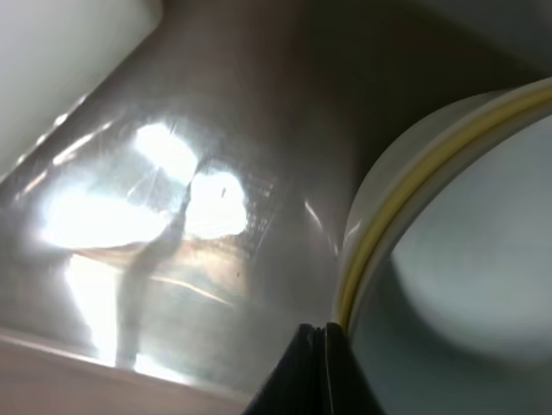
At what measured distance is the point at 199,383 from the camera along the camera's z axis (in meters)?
0.179

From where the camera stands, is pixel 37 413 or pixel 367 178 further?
pixel 37 413

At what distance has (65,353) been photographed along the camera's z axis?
0.563 ft

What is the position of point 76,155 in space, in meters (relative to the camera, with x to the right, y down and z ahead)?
(-0.064, -0.017, 0.144)

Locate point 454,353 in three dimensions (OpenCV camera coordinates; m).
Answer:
(0.064, 0.052, 0.149)

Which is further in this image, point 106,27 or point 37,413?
point 37,413

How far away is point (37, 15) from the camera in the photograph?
0.128 metres

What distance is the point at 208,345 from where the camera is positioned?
17.2cm

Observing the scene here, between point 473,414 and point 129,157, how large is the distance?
0.143m

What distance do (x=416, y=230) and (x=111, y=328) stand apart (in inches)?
4.65

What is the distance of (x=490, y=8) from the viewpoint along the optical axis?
129mm

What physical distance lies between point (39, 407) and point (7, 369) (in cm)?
2.1

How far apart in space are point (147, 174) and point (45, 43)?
47 mm

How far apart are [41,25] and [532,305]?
181 millimetres

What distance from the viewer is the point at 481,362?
0.147 meters

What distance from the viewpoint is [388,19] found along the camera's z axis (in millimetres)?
129

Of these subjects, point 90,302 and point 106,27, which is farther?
point 90,302

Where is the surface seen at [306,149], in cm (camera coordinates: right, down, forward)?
(1.1, -2.0, 14.4)

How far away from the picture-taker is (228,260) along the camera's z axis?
0.158 meters

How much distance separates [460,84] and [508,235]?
54mm

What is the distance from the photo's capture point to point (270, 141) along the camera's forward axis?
143 mm
